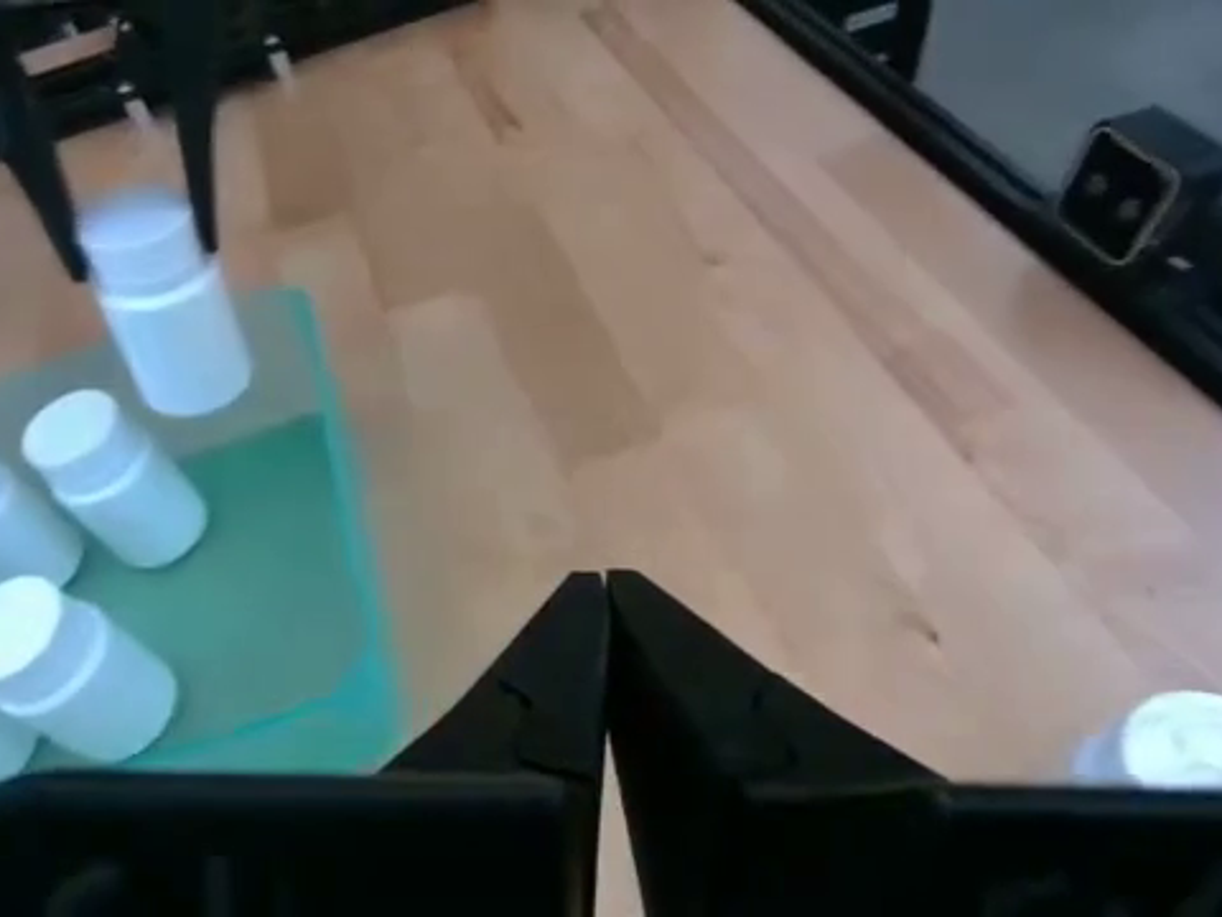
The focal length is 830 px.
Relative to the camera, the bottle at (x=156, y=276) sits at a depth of 25.4 cm.
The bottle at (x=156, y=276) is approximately 4.0 cm in width.
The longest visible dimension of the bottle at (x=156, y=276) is 7.6 cm.
